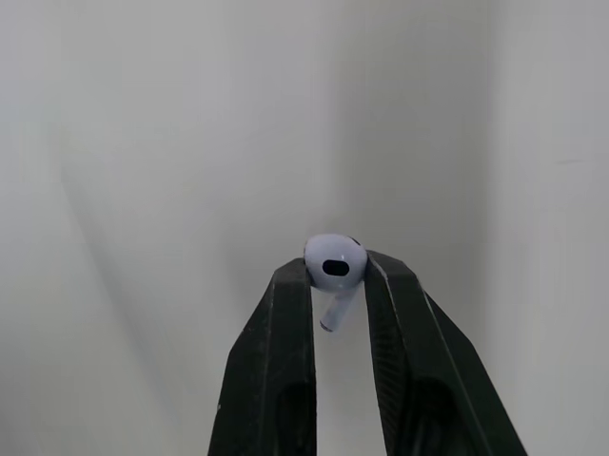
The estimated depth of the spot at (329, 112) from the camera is 108 millimetres.
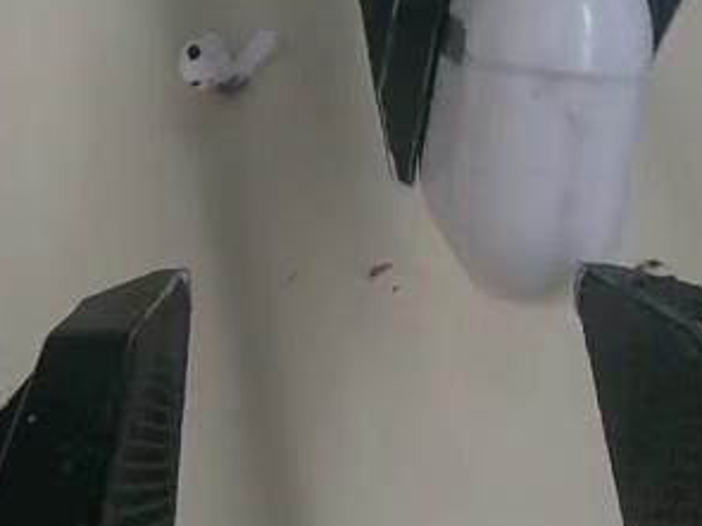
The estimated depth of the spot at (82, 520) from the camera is 62 millimetres.
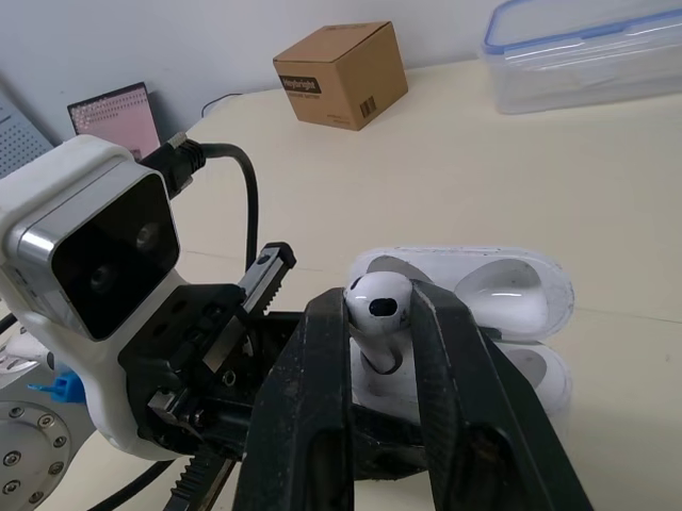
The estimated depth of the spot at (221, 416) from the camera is 122 millimetres.
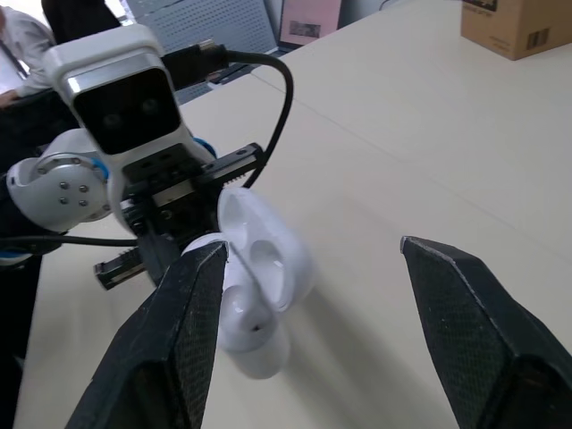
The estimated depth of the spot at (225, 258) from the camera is 96 millimetres.
